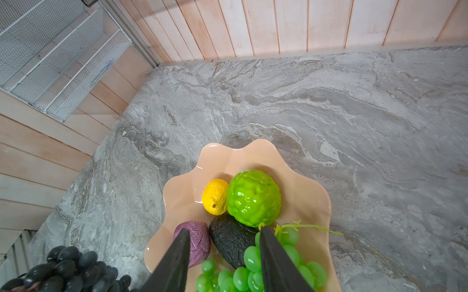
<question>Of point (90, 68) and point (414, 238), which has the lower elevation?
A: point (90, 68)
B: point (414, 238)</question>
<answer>B</answer>
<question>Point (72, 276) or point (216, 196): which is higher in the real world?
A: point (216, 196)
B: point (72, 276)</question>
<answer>B</answer>
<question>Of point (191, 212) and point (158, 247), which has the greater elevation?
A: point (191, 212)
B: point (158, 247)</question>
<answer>B</answer>
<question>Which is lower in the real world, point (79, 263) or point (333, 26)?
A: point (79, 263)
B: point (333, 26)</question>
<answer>B</answer>
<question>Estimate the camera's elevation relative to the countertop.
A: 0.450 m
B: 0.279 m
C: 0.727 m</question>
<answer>B</answer>
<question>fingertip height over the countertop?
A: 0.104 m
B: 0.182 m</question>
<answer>B</answer>
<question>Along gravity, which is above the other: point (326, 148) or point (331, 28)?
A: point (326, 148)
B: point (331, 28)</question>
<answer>B</answer>
